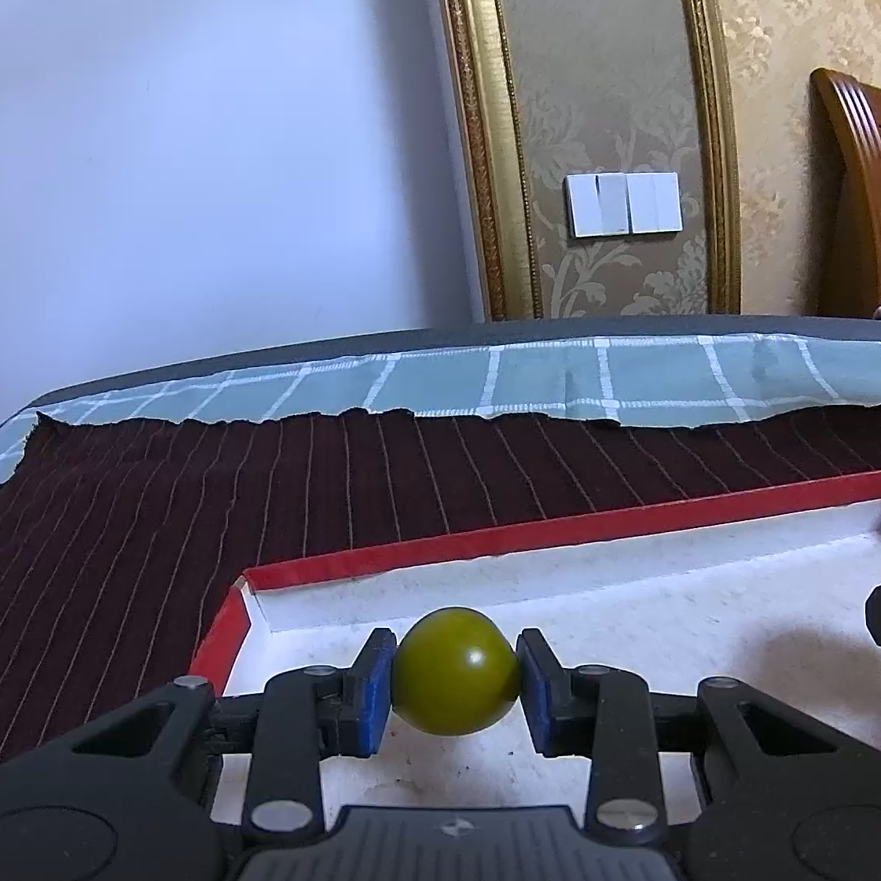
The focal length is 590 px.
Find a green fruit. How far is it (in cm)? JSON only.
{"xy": [454, 668], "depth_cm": 12.9}
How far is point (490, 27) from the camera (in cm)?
55.3
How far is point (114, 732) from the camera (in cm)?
7.5
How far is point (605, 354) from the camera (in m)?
0.46
